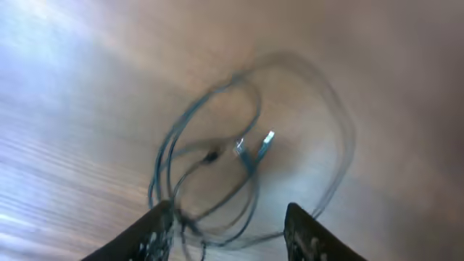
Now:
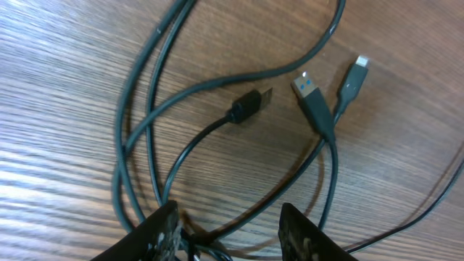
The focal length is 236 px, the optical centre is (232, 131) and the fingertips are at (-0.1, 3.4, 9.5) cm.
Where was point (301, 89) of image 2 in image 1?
[239, 149]
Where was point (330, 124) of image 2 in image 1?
[253, 166]
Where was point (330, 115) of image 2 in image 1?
[253, 162]
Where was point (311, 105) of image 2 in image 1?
[243, 157]
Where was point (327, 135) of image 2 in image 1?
[252, 172]
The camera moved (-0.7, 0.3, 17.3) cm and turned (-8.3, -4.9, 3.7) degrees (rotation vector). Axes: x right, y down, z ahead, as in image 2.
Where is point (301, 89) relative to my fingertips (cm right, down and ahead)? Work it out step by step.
In image 1: (239, 149)
Lens distortion: small
With the camera's turn undone = (239, 149) rotated by (8.3, 4.9, -3.7) degrees = (259, 114)
Shift in x = 259 - 301 = -42 px
Pixels from centre = 259 - 232 = 27 px
Depth = (focal length * move right - pixels from centre * move ahead) / shift = (236 * (-0.7) - 27 * 17.3) / (-42) = (-165.2 - 467.1) / (-42) = -632.3 / (-42) = 15.1 cm
Right of the camera = (x - centre x) * depth / focal length = (301 - 232) * 15.1 / 236 = 4.4 cm
Down from the camera = (y - centre y) * depth / focal length = (89 - 131) * 15.1 / 236 = -2.7 cm
Offset = (right, down, depth) - fingertips = (4.4, -2.7, 15.1) - (-0.1, 3.4, 9.5) = (4.5, -6.1, 5.6) cm
Between the fingers? no
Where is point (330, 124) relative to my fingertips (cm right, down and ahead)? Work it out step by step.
In image 1: (253, 166)
Lens distortion: small
With the camera's turn undone = (253, 166) rotated by (8.3, 4.9, -3.7) degrees = (274, 130)
Shift in x = 274 - 330 = -56 px
Pixels from centre = 274 - 232 = 42 px
Depth = (focal length * move right - pixels from centre * move ahead) / shift = (236 * (-0.7) - 42 * 17.3) / (-56) = (-165.2 - 726.6) / (-56) = -891.8 / (-56) = 15.9 cm
Right of the camera = (x - centre x) * depth / focal length = (330 - 232) * 15.9 / 236 = 6.6 cm
Down from the camera = (y - centre y) * depth / focal length = (124 - 131) * 15.9 / 236 = -0.5 cm
Offset = (right, down, depth) - fingertips = (6.6, -0.5, 15.9) - (-0.1, 3.4, 9.5) = (6.7, -3.9, 6.4) cm
Between the fingers? no
